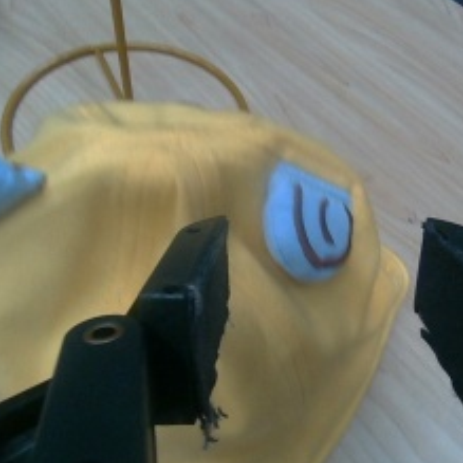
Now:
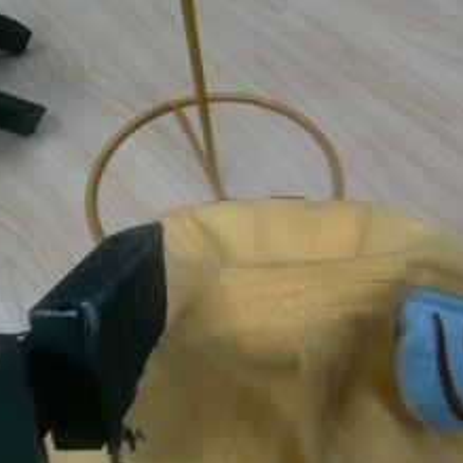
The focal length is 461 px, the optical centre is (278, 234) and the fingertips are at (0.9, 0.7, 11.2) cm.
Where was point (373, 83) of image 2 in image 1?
[285, 48]
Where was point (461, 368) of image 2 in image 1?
[316, 227]
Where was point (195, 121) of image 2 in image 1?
[115, 65]
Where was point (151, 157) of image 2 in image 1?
[70, 95]
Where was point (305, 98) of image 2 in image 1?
[222, 55]
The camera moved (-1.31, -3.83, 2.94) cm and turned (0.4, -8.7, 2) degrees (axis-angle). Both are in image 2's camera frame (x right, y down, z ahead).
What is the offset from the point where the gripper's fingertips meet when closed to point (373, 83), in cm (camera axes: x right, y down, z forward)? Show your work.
Match in image 1: (285, 48)
Lens distortion: small
Corrected for the turn = (285, 48) rotated by (-0.4, 8.7, -2) degrees = (349, 48)
Disparity in y = 48 - 83 = -35 px
Pixels from centre = 48 - 234 = -186 px
Depth = (focal length · move down - pixels from centre · move ahead) / disparity = (461 · (-3.83) - (-186) · 2.94) / (-35) = (-1765.63 - (-546.84)) / (-35) = -1218.79 / (-35) = 34.8 cm
Right of the camera = (x - centre x) · depth / focal length = (373 - 278) · 34.8 / 461 = 7.2 cm
Down from the camera = (y - centre y) · depth / focal length = (83 - 234) · 34.8 / 461 = -11.4 cm
Offset = (right, down, depth) - fingertips = (7.2, -11.4, 34.8) - (0.9, 0.7, 11.2) = (6.3, -12.1, 23.6) cm
Between the fingers? no
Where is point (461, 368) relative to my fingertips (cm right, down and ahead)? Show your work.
Match in image 1: (316, 227)
Lens distortion: small
Corrected for the turn = (316, 227) rotated by (-0.4, 8.7, -2) degrees = (388, 227)
Disparity in y = 227 - 368 = -141 px
Pixels from centre = 227 - 234 = -7 px
Depth = (focal length · move down - pixels from centre · move ahead) / disparity = (461 · (-3.83) - (-7) · 2.94) / (-141) = (-1765.63 - (-20.58)) / (-141) = -1745.05 / (-141) = 12.4 cm
Right of the camera = (x - centre x) · depth / focal length = (461 - 278) · 12.4 / 461 = 4.9 cm
Down from the camera = (y - centre y) · depth / focal length = (368 - 234) · 12.4 / 461 = 3.6 cm
Offset = (right, down, depth) - fingertips = (4.9, 3.6, 12.4) - (0.9, 0.7, 11.2) = (4.0, 2.9, 1.2) cm
Between the fingers? no
